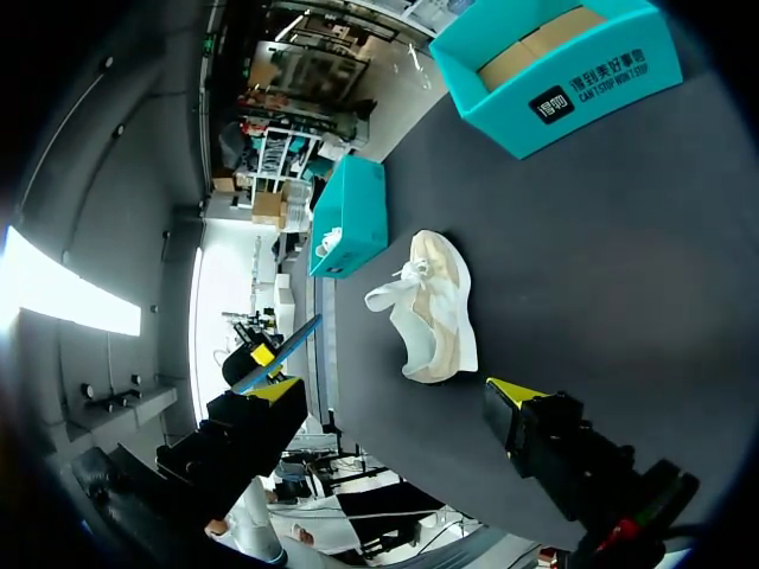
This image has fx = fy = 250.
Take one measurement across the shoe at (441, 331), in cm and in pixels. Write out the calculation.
True span ≈ 20.6 cm
Opposite edges: (405, 264), (462, 370)
Span in pixels = sqrt((462 - 405)^2 + (370 - 264)^2) = 120 px
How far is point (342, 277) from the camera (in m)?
0.964
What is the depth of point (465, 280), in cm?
41.9
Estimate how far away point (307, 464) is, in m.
1.846
